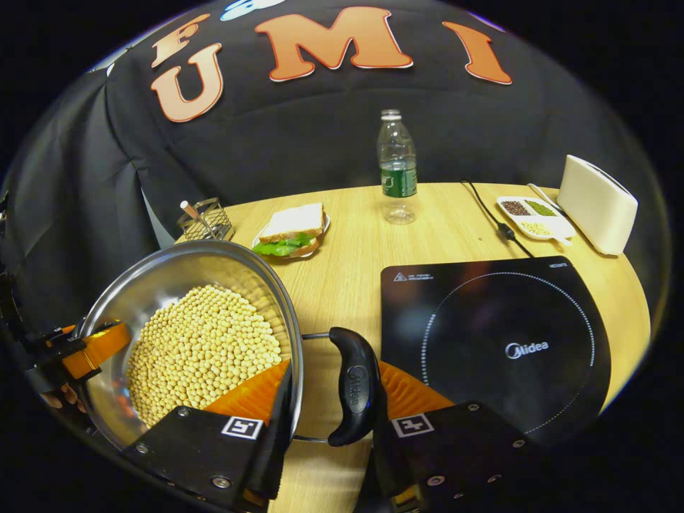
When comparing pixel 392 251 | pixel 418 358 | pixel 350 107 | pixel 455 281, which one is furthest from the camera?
pixel 350 107

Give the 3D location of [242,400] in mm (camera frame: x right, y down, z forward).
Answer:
(-43, 73, 74)

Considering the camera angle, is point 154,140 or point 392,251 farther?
point 154,140

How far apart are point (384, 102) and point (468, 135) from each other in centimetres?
24.0

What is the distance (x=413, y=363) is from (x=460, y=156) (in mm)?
597

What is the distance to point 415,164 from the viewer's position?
33.1 cm

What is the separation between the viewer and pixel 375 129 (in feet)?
1.64

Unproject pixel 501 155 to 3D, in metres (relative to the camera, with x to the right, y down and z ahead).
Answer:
(0.467, -0.328, 0.465)

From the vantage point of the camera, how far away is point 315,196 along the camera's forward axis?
22.69 inches

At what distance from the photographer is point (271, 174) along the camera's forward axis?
64.0 centimetres

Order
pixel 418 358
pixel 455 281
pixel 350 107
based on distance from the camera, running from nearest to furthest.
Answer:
pixel 418 358
pixel 455 281
pixel 350 107

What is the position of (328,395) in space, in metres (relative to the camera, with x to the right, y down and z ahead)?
(-0.011, 0.154, 0.184)

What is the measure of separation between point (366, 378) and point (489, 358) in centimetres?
12.5

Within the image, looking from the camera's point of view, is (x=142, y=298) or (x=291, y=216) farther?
(x=291, y=216)

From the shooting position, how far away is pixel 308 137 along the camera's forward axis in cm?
54.9

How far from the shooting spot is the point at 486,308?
181 millimetres

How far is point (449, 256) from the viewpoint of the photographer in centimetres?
31.5

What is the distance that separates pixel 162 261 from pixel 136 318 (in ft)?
0.28

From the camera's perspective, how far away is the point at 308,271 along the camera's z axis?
343 mm

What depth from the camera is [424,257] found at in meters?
0.33

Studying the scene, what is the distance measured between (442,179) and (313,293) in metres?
0.51

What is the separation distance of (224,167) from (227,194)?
4.69 inches
